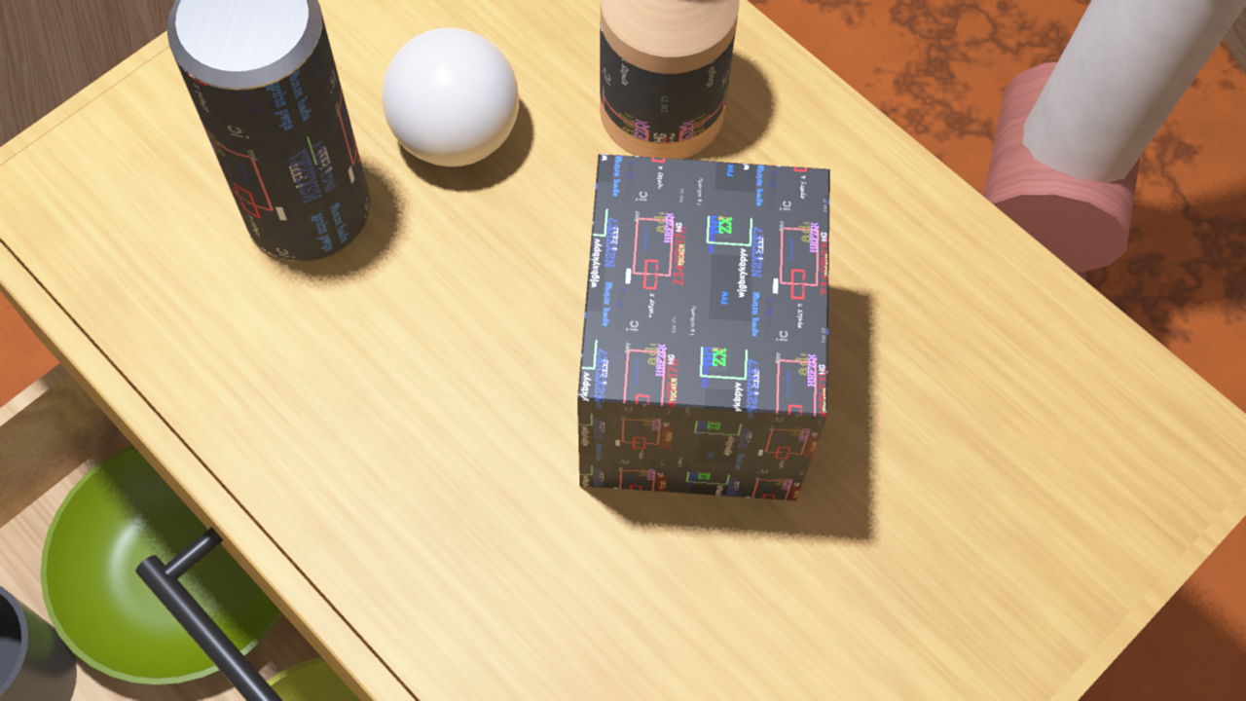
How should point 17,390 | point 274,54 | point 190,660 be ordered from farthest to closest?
point 17,390 > point 190,660 > point 274,54

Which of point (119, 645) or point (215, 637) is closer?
point (215, 637)

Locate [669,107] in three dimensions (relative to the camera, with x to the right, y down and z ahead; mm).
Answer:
(19, -98, 623)

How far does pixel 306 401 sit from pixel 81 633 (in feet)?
0.874

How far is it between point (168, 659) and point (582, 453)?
34.0 centimetres

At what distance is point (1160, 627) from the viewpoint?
956 millimetres

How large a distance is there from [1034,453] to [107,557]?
1.618 feet

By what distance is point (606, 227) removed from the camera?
546mm

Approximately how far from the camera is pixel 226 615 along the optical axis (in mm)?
813

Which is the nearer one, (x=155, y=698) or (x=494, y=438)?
(x=494, y=438)

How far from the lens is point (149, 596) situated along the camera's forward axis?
0.816m

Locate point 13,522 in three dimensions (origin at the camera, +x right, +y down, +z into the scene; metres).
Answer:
(-0.332, 0.093, 0.836)

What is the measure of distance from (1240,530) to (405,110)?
64.1 centimetres

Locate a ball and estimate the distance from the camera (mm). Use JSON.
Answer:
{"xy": [450, 96], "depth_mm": 611}

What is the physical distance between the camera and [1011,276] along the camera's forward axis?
641mm

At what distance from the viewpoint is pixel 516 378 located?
2.028 feet

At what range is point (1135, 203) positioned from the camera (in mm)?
1081

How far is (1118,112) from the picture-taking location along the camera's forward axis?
780 mm
